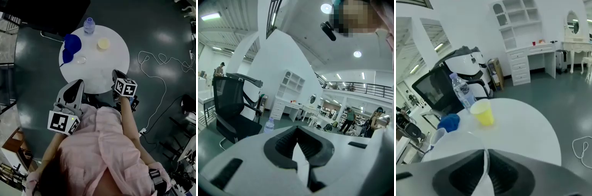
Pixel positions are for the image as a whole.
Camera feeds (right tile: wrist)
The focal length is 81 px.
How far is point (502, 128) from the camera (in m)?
0.26
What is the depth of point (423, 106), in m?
3.12
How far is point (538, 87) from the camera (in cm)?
140.8
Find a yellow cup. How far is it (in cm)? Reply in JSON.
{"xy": [483, 113], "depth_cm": 24.8}
